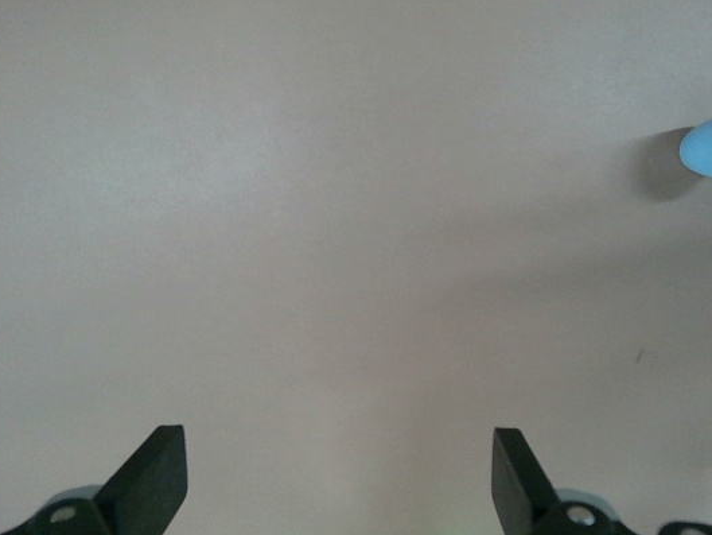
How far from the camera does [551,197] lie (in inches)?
24.55

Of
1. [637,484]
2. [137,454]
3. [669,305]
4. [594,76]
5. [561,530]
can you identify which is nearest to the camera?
[561,530]

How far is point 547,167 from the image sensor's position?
24.31 inches

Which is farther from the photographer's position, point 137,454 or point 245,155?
point 245,155

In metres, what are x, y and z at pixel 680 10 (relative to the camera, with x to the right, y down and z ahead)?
(0.373, -0.296, 0.581)

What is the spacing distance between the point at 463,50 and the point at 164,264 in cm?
44.2

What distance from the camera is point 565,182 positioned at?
620 millimetres

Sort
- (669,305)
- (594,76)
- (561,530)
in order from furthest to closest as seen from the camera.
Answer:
(669,305) > (594,76) > (561,530)

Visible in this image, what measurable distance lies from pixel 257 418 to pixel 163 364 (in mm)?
139

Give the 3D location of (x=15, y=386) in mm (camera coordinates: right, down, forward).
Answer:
(-442, 154, 686)

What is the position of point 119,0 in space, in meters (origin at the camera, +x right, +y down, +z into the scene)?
(-0.272, -0.306, 0.598)

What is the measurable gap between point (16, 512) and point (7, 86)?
55.6 centimetres

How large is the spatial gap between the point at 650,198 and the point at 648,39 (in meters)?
0.185

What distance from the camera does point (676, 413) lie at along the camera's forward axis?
0.667 meters

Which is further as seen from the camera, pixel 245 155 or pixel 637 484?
pixel 637 484

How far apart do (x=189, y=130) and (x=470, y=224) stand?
355 millimetres

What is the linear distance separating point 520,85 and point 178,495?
585mm

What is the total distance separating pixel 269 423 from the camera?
0.686 m

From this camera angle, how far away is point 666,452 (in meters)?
0.677

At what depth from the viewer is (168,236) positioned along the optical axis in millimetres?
645

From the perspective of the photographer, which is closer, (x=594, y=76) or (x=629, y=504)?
(x=594, y=76)

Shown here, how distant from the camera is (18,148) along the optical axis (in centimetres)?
63.2

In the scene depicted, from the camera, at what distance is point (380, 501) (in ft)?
2.299
